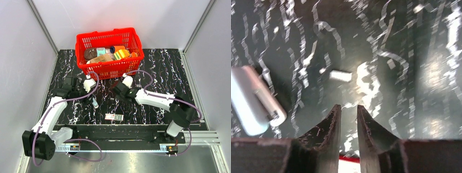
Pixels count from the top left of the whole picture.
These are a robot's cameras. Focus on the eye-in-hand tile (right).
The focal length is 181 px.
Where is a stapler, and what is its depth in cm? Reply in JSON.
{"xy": [250, 99], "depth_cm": 24.3}
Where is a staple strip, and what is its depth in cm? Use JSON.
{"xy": [341, 75], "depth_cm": 23.6}
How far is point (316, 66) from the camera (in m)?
0.245
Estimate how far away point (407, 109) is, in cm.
21.7
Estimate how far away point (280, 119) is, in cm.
27.3
